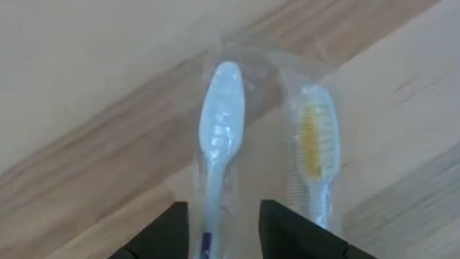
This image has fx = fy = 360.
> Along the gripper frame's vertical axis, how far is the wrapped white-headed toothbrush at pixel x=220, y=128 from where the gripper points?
Up 21 mm.
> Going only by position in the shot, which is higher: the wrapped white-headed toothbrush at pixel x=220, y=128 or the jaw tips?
The wrapped white-headed toothbrush at pixel x=220, y=128.
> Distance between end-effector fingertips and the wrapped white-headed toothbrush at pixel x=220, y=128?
Roughly 31 mm.
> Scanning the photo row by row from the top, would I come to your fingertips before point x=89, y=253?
Yes.
